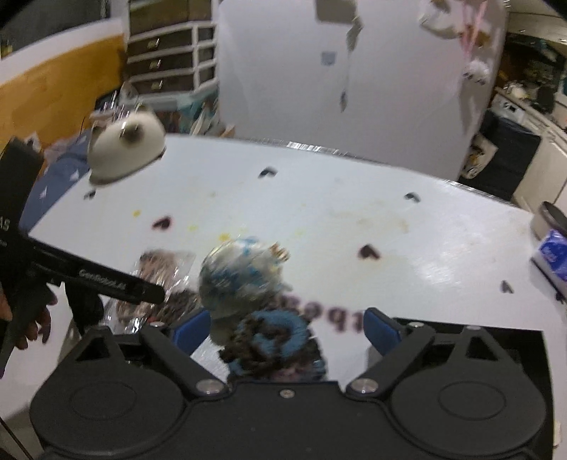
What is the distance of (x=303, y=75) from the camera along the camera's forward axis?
3.024ft

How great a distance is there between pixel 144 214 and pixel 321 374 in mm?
345

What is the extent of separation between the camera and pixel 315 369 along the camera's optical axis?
21.9 centimetres

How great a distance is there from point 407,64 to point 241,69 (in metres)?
0.695

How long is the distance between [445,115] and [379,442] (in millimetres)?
1187

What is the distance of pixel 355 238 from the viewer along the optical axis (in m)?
0.356

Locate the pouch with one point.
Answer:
[237, 279]

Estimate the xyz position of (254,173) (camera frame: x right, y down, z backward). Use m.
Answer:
(-0.061, -0.128, -0.454)

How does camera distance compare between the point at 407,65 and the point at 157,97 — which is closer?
the point at 407,65

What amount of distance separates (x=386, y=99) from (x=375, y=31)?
29.6 cm

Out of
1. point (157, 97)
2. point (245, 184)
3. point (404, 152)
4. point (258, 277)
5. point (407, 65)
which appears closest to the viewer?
point (258, 277)

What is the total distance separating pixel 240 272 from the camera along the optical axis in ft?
0.747

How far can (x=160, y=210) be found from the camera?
0.381 meters

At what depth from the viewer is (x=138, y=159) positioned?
44.6cm

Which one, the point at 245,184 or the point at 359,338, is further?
the point at 245,184

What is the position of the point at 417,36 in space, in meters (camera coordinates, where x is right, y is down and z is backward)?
(0.483, -0.782, -0.663)

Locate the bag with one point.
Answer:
[160,279]

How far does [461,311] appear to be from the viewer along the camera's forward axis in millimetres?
277

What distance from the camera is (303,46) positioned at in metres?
0.826

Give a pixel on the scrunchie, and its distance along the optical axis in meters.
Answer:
(273, 343), 0.197 meters
